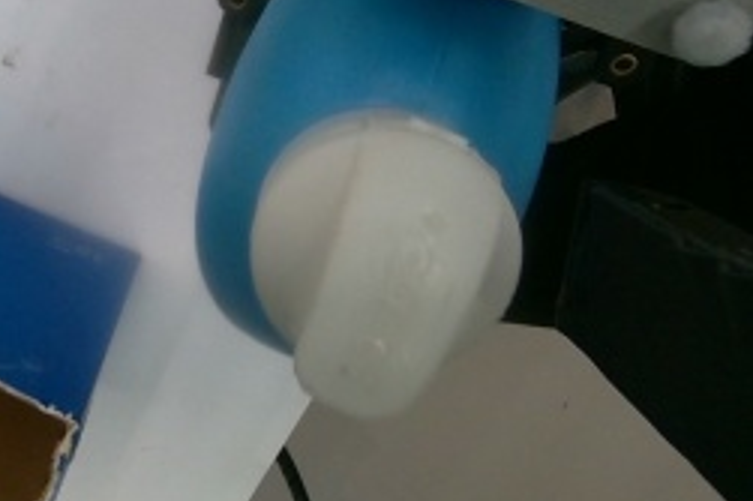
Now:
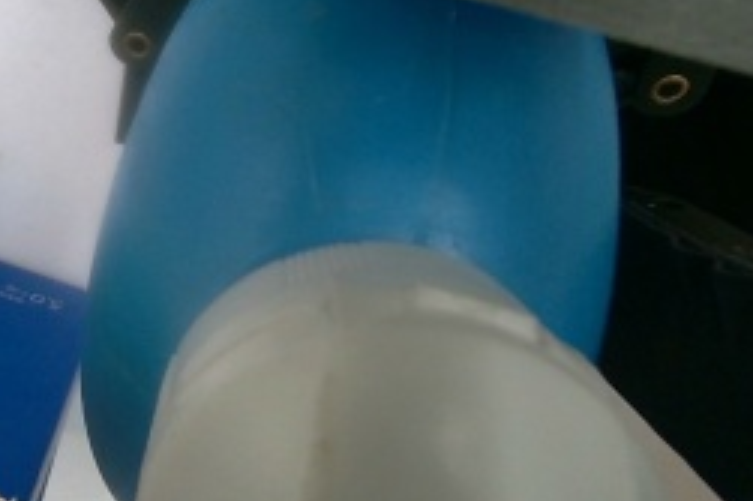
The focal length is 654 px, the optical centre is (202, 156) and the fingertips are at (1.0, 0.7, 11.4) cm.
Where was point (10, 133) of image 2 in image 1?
[65, 94]
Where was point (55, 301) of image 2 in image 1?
[97, 253]
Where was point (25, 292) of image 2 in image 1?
[70, 244]
